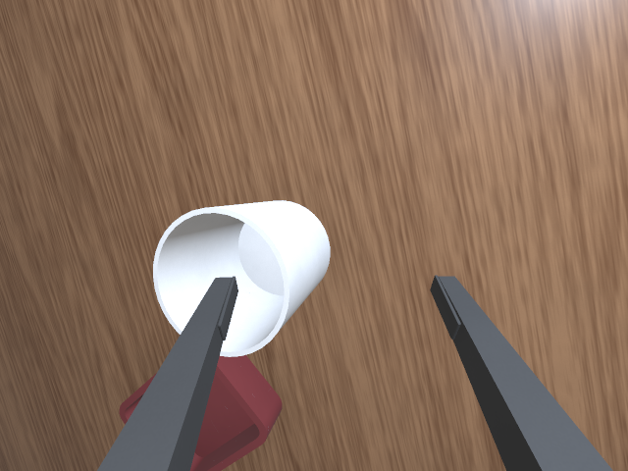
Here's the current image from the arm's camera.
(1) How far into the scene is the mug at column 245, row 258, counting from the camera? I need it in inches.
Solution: Around 11 in.
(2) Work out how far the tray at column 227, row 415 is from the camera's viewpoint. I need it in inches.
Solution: 12 in, roughly.
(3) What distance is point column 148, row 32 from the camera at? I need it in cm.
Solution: Maybe 27 cm.
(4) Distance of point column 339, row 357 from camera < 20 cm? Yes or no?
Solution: No
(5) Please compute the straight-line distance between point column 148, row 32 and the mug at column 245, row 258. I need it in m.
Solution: Estimated: 0.22 m.
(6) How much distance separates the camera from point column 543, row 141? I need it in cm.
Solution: Around 20 cm.
